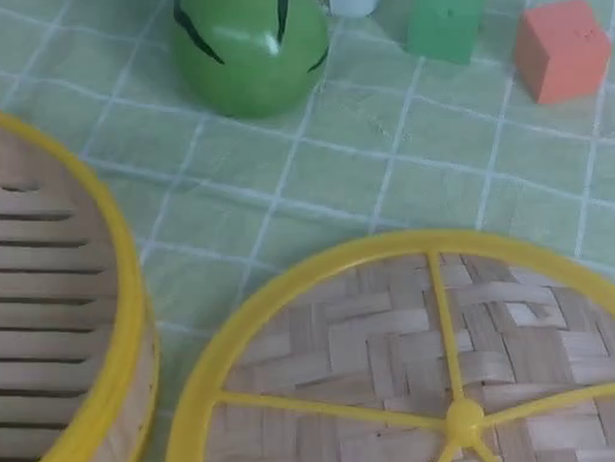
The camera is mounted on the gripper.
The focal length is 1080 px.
1. Camera distance of the lid seen at [453, 426]? Tell me briefly.
About 0.396 metres.
2. Distance between the lid seen at [453, 426] and point [218, 247] please
Answer in a sentence.
That's roughly 0.157 metres.
3. Can you measure point [236, 167] to point [318, 181]? Tell me briefly.
Estimated: 0.041 metres.
4. What's the straight distance from point [431, 101] over to point [87, 114]? Tell me briefly.
Close to 0.174 metres.
